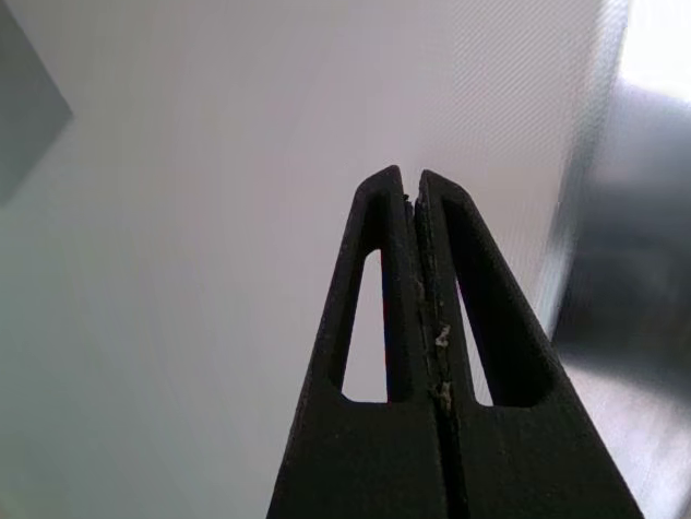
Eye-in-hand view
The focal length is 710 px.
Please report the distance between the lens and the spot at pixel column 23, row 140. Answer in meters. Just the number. 0.325
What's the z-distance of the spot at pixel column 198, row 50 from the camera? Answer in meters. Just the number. 0.243
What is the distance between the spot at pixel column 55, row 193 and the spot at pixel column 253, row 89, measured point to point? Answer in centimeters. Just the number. 14.3
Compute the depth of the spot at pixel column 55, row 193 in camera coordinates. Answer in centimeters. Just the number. 33.0
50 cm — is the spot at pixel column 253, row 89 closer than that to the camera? Yep.
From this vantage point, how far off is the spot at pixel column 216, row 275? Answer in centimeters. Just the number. 29.1
